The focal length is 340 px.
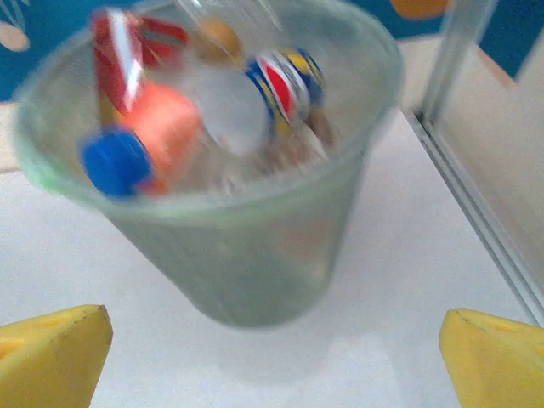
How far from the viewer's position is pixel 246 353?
0.382 metres

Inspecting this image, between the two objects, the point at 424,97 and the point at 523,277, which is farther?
the point at 424,97

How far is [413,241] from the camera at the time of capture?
45.0 centimetres

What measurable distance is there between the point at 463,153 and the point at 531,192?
0.466ft

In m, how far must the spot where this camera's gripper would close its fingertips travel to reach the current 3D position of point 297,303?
0.315

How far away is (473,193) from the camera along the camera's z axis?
508mm

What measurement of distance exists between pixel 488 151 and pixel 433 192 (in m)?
0.107

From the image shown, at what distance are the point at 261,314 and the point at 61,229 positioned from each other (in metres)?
0.346

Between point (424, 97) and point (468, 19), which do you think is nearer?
point (468, 19)

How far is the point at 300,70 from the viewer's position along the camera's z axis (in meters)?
0.228

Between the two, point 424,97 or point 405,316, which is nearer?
point 405,316

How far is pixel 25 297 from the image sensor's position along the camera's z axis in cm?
44.4

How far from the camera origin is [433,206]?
18.95 inches

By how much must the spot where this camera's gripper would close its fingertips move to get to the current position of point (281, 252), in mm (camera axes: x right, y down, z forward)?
(7, 4, 165)

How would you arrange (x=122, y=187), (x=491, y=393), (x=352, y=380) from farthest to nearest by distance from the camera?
(x=352, y=380) > (x=122, y=187) > (x=491, y=393)

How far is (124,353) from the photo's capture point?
39.1cm

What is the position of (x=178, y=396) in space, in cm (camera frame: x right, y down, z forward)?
(-9.9, 20.9, 35.9)

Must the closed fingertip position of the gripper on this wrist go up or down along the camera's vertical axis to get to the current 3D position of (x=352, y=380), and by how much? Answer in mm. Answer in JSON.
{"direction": "down", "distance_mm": 156}

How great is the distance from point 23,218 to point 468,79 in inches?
28.99

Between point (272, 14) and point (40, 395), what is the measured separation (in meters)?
0.329

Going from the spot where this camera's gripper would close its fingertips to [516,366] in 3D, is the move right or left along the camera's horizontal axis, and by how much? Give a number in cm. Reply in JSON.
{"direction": "right", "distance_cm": 4.8}

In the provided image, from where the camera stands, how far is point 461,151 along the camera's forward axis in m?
0.562

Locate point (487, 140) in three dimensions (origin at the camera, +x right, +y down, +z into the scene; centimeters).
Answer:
(32.8, -9.6, 50.0)

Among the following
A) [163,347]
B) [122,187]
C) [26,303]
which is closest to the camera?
[122,187]

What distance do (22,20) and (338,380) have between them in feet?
1.877

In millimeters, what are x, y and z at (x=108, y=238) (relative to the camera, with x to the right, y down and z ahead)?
(-239, 51, 491)

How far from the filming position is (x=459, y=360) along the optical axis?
0.086 metres
